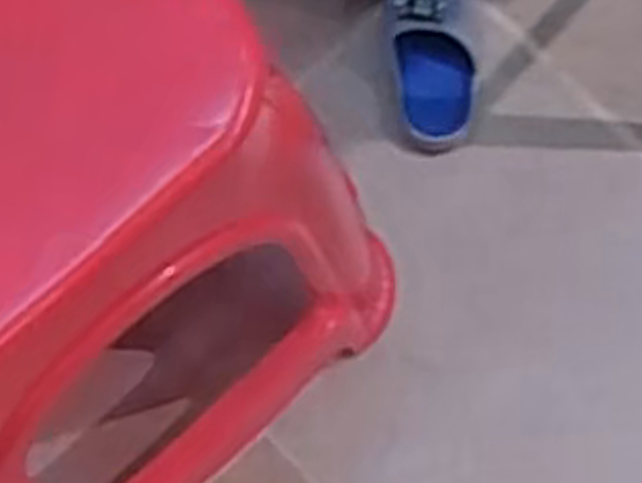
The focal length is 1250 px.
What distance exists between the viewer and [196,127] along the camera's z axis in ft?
1.969

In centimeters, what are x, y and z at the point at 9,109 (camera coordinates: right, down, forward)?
(-15.7, -6.7, 63.6)

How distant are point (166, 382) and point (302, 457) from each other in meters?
0.137

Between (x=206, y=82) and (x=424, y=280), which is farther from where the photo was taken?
(x=424, y=280)

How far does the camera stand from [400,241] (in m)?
1.055

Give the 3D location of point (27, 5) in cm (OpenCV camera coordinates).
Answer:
(-14.4, -11.6, 61.8)

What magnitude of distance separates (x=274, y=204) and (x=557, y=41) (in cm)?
47.7

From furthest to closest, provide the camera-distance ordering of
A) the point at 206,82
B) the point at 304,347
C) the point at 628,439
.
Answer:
1. the point at 628,439
2. the point at 304,347
3. the point at 206,82

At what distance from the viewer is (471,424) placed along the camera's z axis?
3.414 feet

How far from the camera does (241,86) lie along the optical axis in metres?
0.602

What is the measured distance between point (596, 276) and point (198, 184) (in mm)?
542

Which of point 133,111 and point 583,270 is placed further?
point 583,270

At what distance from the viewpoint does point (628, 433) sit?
40.72 inches

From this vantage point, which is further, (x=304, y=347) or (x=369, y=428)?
(x=369, y=428)

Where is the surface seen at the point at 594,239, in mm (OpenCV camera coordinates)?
(234, -2, 1064)

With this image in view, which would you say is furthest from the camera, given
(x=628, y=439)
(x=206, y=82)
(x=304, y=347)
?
(x=628, y=439)

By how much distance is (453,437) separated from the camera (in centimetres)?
103.7

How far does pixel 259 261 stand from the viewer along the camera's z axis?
1.011 metres

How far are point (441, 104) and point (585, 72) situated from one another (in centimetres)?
13.8

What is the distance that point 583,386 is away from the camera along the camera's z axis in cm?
104.8

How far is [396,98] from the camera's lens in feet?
3.482

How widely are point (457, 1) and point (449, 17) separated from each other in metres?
0.050

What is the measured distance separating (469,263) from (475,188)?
6.5cm
